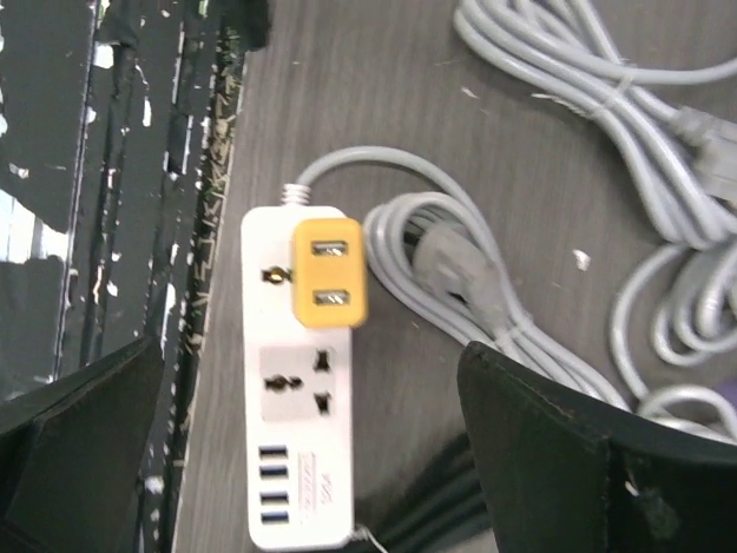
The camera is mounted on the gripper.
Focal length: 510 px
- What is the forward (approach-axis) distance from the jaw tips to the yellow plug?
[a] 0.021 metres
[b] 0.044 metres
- [b] 0.044 metres
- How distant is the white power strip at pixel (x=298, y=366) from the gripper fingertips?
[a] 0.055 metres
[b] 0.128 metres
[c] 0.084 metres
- [c] 0.084 metres
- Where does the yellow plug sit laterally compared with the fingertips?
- right 0.009 metres
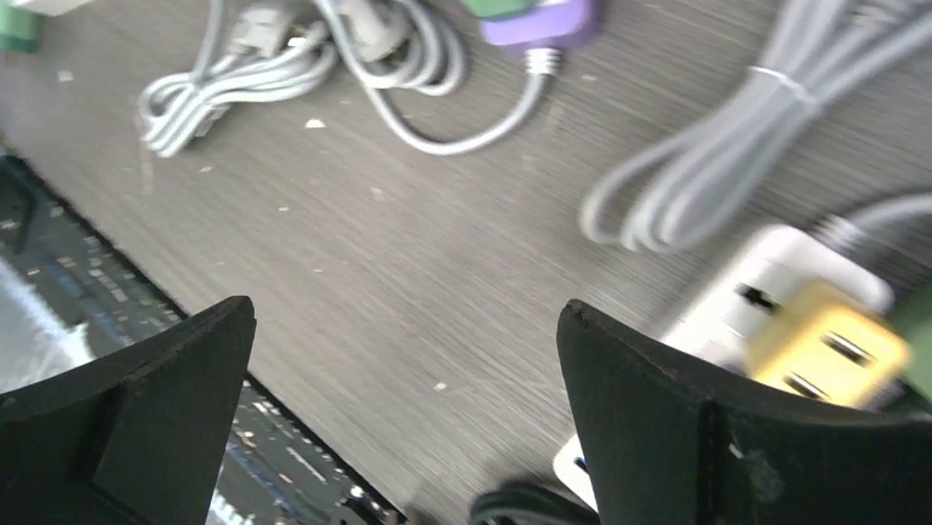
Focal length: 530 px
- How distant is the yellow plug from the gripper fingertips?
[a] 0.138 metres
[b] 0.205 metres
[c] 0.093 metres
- [a] 0.138 metres
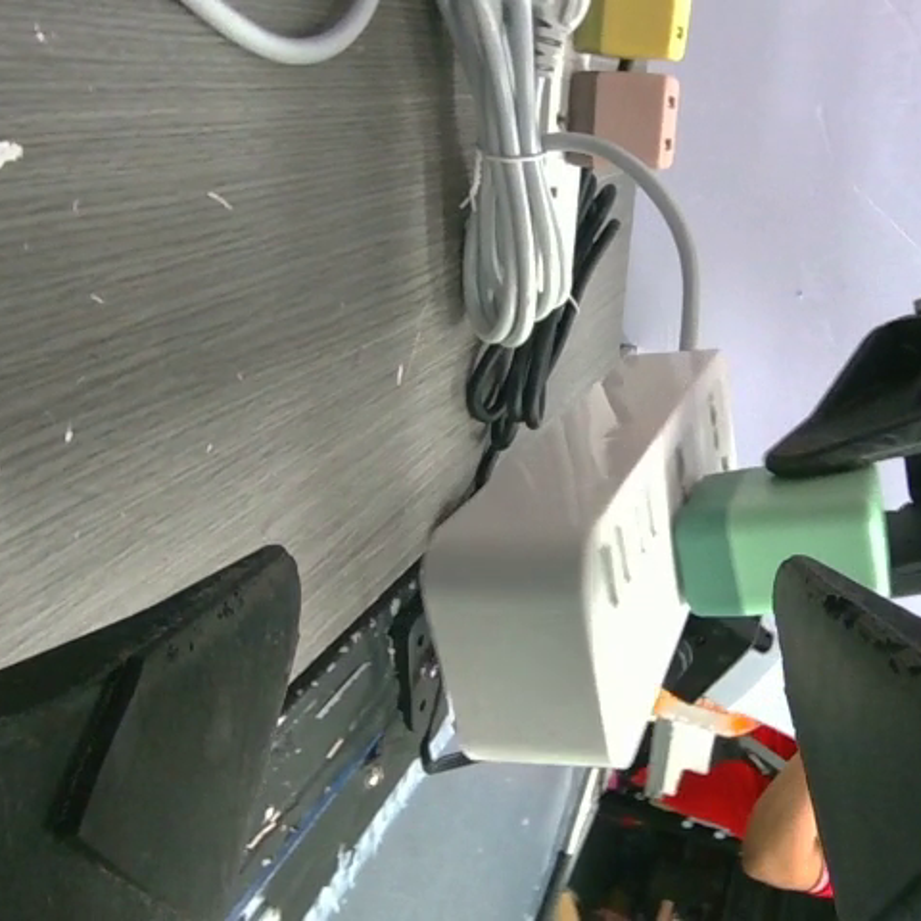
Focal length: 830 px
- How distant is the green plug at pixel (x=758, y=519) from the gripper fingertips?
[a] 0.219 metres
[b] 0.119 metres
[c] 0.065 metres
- [c] 0.065 metres
